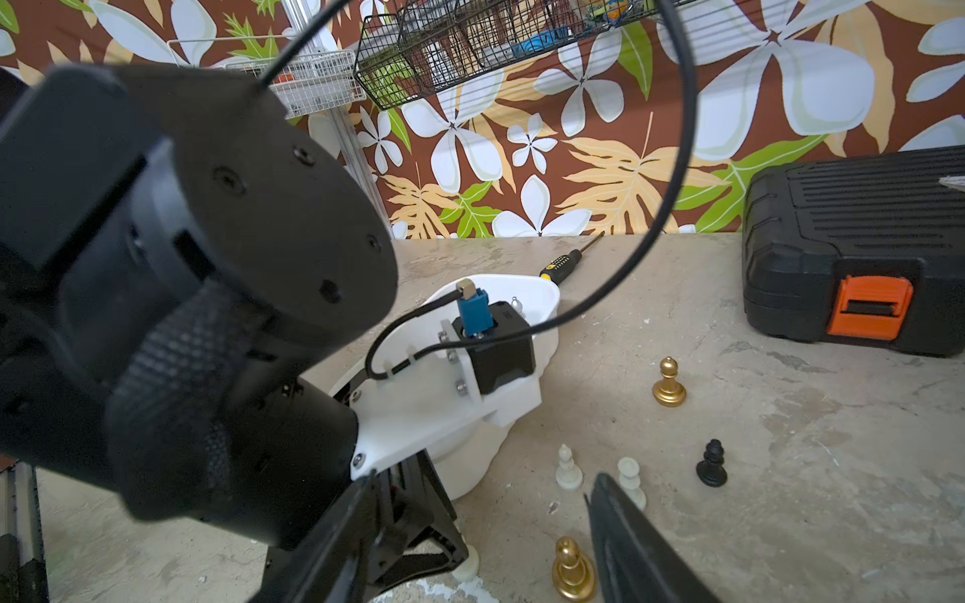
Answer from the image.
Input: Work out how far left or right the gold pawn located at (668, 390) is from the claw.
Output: right: 156 mm
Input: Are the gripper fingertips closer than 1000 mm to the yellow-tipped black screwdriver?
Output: yes
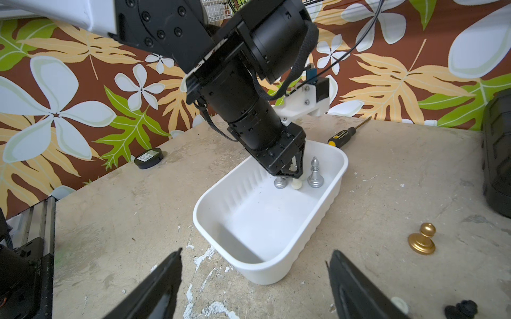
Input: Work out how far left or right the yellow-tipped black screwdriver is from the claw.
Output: right: 195 mm
